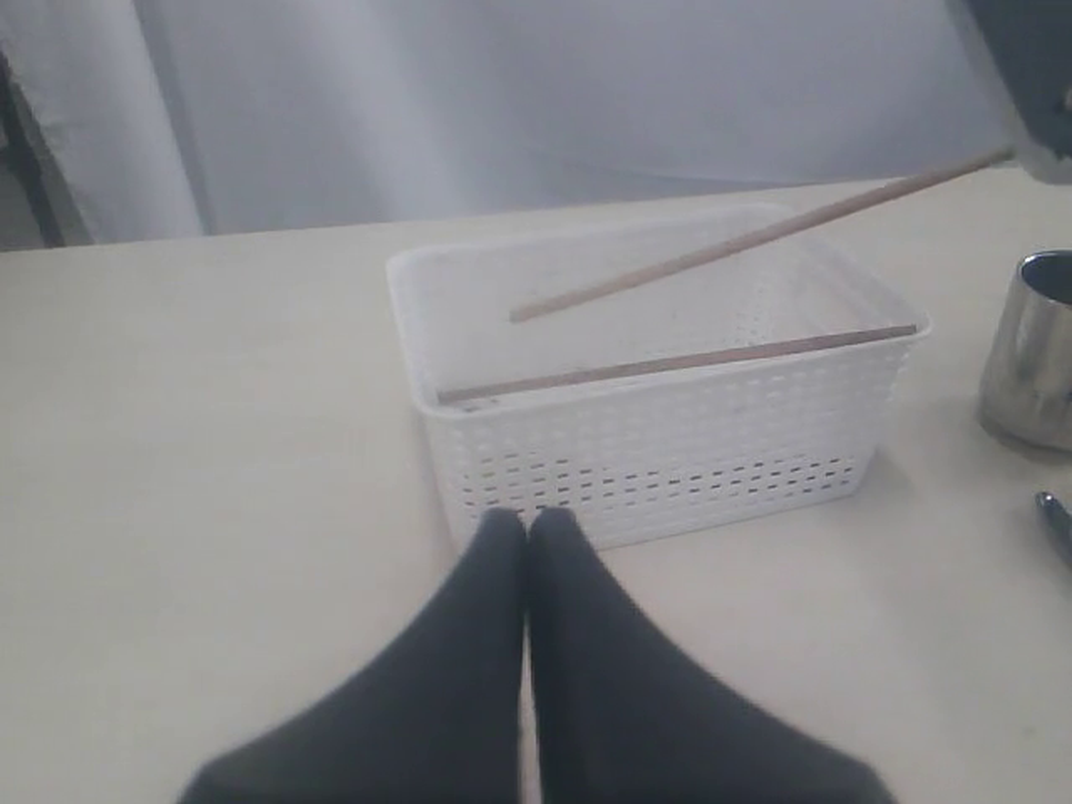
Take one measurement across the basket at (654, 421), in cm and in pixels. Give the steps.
Actual span ~ 20.2 cm
Edge pixels: (420, 411), (916, 341)
Span in the image = sqrt((916 - 420)**2 + (411 - 341)**2) = 501 px
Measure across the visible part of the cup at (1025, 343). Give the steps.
Actual span ~ 9.1 cm
Edge pixels: (1025, 258), (1025, 443)
Span in the image = 443 - 258 = 185 px
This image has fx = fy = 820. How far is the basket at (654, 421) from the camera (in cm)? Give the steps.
Distance from the camera = focal length * actual span / span in the image = 820 * 20.2 / 501 = 33.1 cm
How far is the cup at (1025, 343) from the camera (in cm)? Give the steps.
Distance from the camera = focal length * actual span / span in the image = 820 * 9.1 / 185 = 40.3 cm
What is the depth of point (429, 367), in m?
0.446
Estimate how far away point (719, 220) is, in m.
0.455
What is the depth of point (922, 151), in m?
0.833
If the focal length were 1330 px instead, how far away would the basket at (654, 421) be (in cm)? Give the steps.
Distance from the camera = focal length * actual span / span in the image = 1330 * 20.2 / 501 = 53.6 cm
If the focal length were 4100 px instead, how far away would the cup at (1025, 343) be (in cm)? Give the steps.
Distance from the camera = focal length * actual span / span in the image = 4100 * 9.1 / 185 = 201.7 cm
